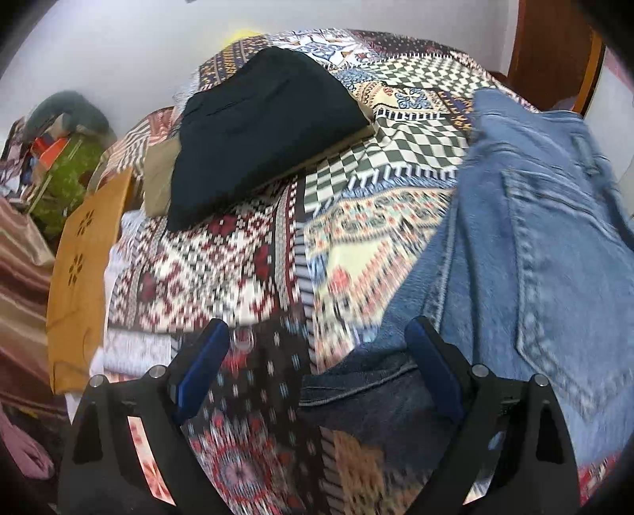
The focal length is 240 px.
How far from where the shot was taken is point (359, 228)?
0.167 meters

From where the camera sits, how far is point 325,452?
0.378ft

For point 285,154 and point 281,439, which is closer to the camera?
point 281,439

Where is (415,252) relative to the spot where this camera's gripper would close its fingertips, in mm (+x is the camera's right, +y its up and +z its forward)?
(64, 37, 22)

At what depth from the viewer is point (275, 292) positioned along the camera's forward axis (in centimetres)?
18.5

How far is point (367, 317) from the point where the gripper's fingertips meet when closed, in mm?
29

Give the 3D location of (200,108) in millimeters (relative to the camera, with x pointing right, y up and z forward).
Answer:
(-163, 205, 263)

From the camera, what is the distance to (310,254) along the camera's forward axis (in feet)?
0.595

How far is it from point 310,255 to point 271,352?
3.07 inches

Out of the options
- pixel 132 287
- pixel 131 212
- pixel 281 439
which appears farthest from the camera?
pixel 131 212

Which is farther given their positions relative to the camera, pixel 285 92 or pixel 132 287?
pixel 285 92

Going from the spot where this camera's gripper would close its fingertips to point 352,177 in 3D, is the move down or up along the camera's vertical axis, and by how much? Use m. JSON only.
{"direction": "up", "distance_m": 0.100}

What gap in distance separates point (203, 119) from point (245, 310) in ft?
0.808

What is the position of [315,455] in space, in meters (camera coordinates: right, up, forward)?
(-0.002, -0.126, 0.117)

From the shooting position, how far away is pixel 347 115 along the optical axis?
8.39 inches

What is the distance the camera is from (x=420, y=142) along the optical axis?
21.0 cm

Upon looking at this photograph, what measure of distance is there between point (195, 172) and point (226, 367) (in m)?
0.203

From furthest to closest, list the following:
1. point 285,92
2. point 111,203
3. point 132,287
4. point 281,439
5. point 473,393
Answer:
point 111,203 > point 285,92 > point 132,287 > point 281,439 > point 473,393

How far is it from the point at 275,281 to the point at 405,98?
0.270 meters

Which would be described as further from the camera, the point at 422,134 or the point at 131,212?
the point at 131,212

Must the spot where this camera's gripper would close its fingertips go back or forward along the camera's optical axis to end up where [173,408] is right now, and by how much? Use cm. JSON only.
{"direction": "back", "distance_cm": 7.4}

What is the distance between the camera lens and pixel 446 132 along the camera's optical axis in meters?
0.224

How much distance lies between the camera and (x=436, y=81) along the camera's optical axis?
0.911ft

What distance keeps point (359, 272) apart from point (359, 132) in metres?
0.160

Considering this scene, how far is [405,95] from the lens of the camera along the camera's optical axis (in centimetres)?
25.0

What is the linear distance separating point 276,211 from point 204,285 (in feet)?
0.326

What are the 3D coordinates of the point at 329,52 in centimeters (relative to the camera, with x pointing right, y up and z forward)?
(2.2, 42.8, 37.8)
